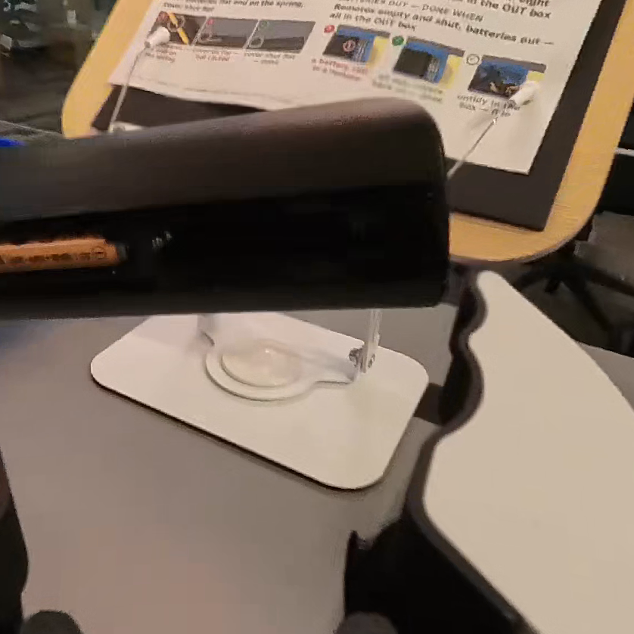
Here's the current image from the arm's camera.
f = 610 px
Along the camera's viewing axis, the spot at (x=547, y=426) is 3.6 inches out.
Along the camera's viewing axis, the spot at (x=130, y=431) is 15.5 inches out.
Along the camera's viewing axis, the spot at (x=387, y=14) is 14.4 inches out.
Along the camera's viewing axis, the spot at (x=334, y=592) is 12.6 inches out.
